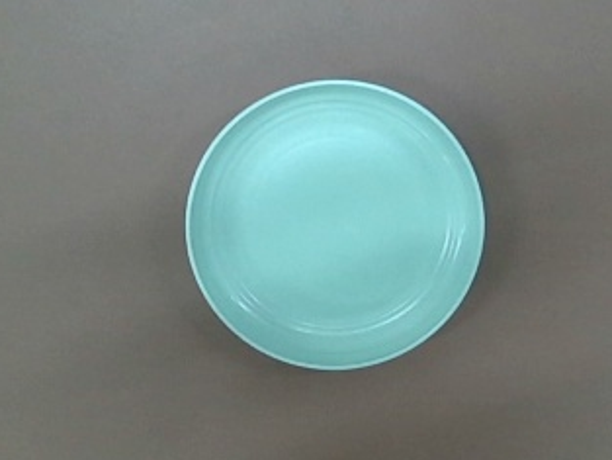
How far away does pixel [196, 186] sit from the point where this was shot? Measure in cm. Leave out the unit.
=> 49.6
So how far away from us is pixel [605, 384] in this picture? Measure in cm. Leave out the unit.
=> 55.4
Please tell me the depth of pixel [231, 200] as seen from the camera. Measure in cm. Leave out the unit.
=> 51.6
what is distance of pixel [517, 382] to the camera
Measure in cm. Leave out the unit.
=> 55.4
